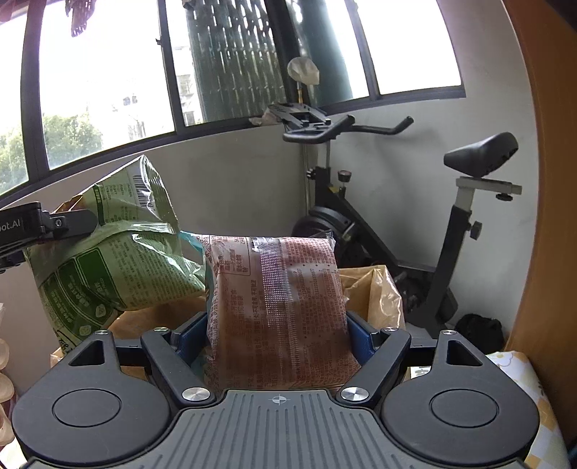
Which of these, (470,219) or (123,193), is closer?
(123,193)

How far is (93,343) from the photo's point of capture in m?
0.073

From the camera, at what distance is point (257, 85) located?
1.402 m

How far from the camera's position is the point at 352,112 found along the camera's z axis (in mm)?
1110

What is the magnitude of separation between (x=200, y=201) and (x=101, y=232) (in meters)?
1.040

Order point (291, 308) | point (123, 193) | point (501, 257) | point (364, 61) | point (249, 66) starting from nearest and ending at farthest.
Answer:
point (291, 308) < point (123, 193) < point (501, 257) < point (364, 61) < point (249, 66)

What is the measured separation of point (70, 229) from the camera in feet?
0.436

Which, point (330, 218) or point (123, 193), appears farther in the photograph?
point (330, 218)

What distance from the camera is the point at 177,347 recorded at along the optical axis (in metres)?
0.090

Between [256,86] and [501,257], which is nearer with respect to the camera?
[501,257]

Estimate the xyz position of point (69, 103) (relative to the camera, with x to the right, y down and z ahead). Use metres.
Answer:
(-0.963, -0.685, 0.831)

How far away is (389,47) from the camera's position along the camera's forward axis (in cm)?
90.6

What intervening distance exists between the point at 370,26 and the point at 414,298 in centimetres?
124.8

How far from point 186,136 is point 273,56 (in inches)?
32.90

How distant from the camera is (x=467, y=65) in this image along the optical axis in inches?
22.96

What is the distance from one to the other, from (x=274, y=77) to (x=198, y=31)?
0.560m

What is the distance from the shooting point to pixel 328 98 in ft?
4.367

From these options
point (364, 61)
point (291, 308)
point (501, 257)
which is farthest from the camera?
point (364, 61)

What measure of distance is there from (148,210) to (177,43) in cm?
144.9

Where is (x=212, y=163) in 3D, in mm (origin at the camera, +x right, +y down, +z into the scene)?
(-290, -395, 1152)

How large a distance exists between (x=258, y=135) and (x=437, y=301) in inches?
42.24

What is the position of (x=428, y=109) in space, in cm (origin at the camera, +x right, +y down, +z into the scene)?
(56.6, -53.1, 79.9)

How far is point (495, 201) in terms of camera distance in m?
0.707
